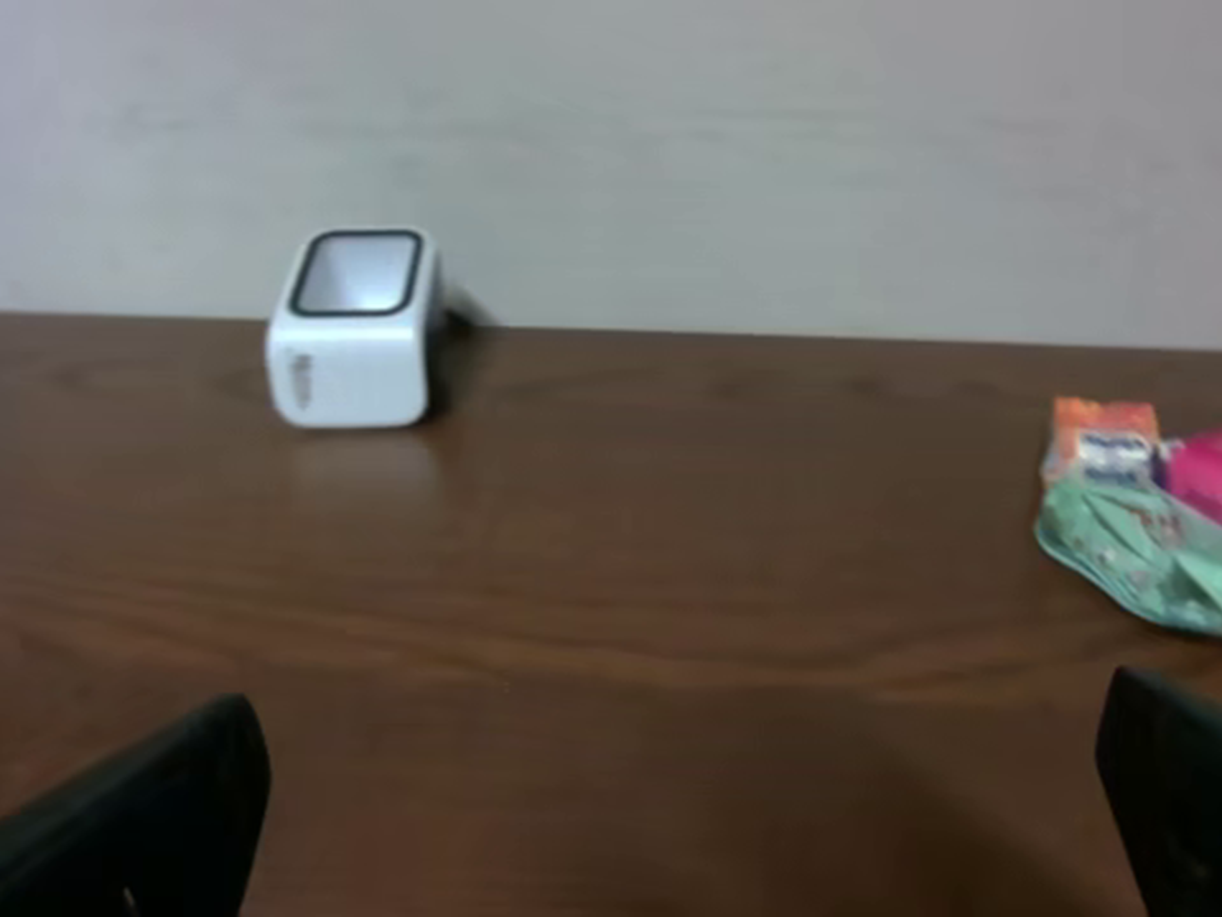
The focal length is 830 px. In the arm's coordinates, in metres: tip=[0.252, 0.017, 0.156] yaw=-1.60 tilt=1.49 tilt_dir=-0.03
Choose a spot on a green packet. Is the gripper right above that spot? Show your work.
Green packet: pixel (1185, 569)
Where the gripper would land: below the picture
Offset right in the picture ~ 0.205 m
Offset up in the picture ~ 0.197 m
Picture right, in the arm's axes = (cos(yaw), sin(yaw)) = (cos(-1.60), sin(-1.60)) = (-0.029, -1.000)
Picture up, in the arm's axes = (-sin(yaw), cos(yaw)) = (1.000, -0.029)
Move = offset right * picture right + offset up * picture up = 0.205 * (-0.029, -1.000) + 0.197 * (1.000, -0.029) = (0.191, -0.211) m
Target = tip + move = (0.252, 0.017) + (0.191, -0.211) = (0.443, -0.194) m
Length of the move = sqrt(0.191**2 + (-0.211)**2) = 0.285 m
Lined up (within 0.02 m)? 0.285 >= 0.02, so no
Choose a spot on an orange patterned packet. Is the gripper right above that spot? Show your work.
Orange patterned packet: pixel (1106, 431)
Where the gripper would land: below the picture
Offset right in the picture ~ 0.230 m
Offset up in the picture ~ 0.318 m
Picture right, in the arm's axes = (cos(yaw), sin(yaw)) = (cos(-1.60), sin(-1.60)) = (-0.029, -1.000)
Picture up, in the arm's axes = (-sin(yaw), cos(yaw)) = (1.000, -0.029)
Move = offset right * picture right + offset up * picture up = 0.230 * (-0.029, -1.000) + 0.318 * (1.000, -0.029) = (0.311, -0.239) m
Target = tip + move = (0.252, 0.017) + (0.311, -0.239) = (0.563, -0.222) m
Length of the move = sqrt(0.311**2 + (-0.239)**2) = 0.392 m
Lined up (within 0.02 m)? 0.392 >= 0.02, so no
